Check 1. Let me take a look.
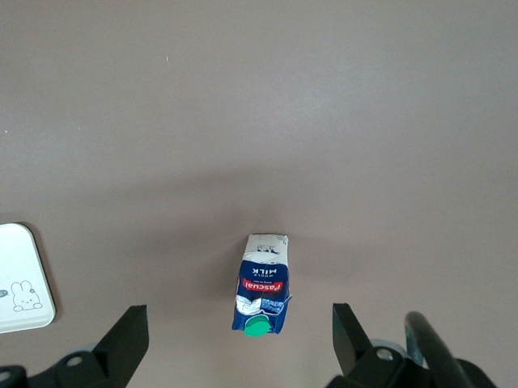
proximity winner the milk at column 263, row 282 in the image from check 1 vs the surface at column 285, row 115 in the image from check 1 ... The milk at column 263, row 282 in the image from check 1.
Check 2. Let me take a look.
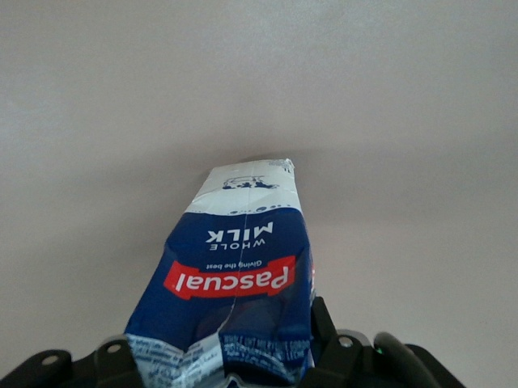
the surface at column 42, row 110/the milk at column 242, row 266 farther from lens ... The surface at column 42, row 110.
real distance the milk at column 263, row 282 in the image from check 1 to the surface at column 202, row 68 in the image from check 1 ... 14.6 inches.
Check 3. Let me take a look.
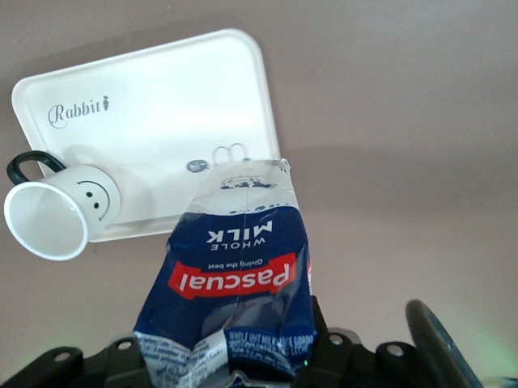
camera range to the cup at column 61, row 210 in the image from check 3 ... 15.2 inches.
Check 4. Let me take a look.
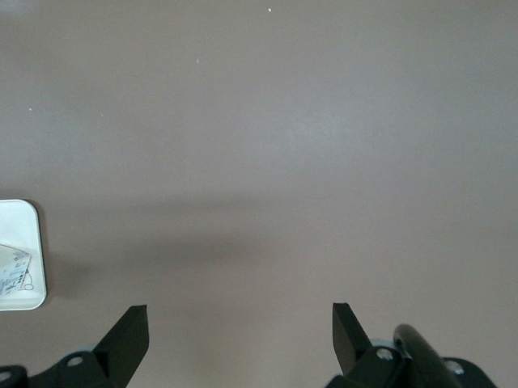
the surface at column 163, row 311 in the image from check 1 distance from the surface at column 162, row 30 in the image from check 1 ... 20.7 inches.
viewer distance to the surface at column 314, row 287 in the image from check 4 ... 24.1 inches.
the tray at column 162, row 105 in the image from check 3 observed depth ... 14.3 inches.
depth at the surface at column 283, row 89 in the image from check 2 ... 11.2 inches.
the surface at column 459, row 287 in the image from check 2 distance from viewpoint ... 14.0 inches.
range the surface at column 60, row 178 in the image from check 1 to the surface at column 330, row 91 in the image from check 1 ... 20.4 inches.
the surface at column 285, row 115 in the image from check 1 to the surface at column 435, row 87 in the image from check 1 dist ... 10.4 inches.
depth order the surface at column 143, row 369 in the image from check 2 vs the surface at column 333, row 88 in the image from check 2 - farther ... The surface at column 333, row 88 in the image from check 2.
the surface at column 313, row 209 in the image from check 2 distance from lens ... 12.7 inches.
